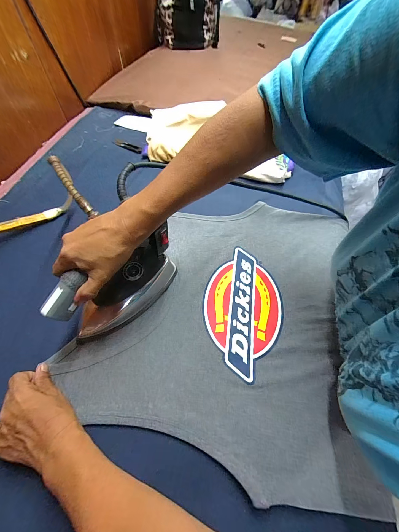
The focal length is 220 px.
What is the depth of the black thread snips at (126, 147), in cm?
61.1
